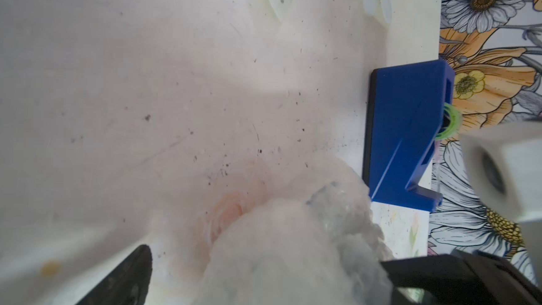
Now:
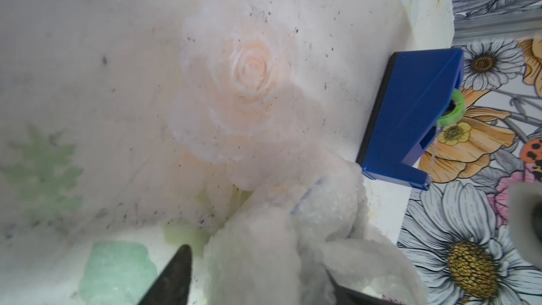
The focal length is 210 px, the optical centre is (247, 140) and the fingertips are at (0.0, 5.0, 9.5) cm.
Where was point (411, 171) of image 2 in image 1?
[418, 198]
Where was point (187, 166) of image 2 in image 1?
out of view
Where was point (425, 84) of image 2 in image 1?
[413, 105]
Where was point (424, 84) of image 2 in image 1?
[412, 105]
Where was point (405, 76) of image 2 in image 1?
[390, 97]
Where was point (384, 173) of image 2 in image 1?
[391, 203]
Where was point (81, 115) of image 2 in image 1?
out of view
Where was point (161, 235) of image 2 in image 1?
out of view
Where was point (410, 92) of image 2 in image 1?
[399, 115]
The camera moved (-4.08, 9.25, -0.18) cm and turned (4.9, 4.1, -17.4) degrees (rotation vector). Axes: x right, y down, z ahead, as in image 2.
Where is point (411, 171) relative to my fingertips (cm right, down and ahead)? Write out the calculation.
Same point in image 1: (418, 198)
Lens distortion: small
Corrected for the turn = (418, 198) rotated by (-4.9, -4.1, 17.4) degrees = (373, 260)
Shift in y = 260 - 171 = 89 px
Pixels from centre = 260 - 140 = 120 px
Depth = (focal length · move down - pixels from centre · move ahead) / shift = (210 · 9.25 - 120 · (-0.18)) / 89 = (1942.5 - (-21.6)) / 89 = 1964.1 / 89 = 22.1 cm
Right of the camera ≈ 17.5 cm
Down from the camera ≈ 3.1 cm
From the fingertips = (right, down, depth) - fingertips = (17.5, 3.1, 22.1) - (0.0, 5.0, 9.5) = (17.5, -1.9, 12.6) cm
Between the fingers? no
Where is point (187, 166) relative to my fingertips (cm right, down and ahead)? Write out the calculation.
Same point in image 1: out of view, so can't triangulate
Estimated depth ≈ 11.0 cm
Right of the camera = (x - centre x) · depth / focal length = (187 - 247) · 11.0 / 210 = -3.1 cm
Down from the camera = (y - centre y) · depth / focal length = (166 - 140) · 11.0 / 210 = 1.4 cm
From the fingertips = (right, down, depth) - fingertips = (-3.1, 1.4, 11.0) - (0.0, 5.0, 9.5) = (-3.1, -3.6, 1.5) cm
Between the fingers? no
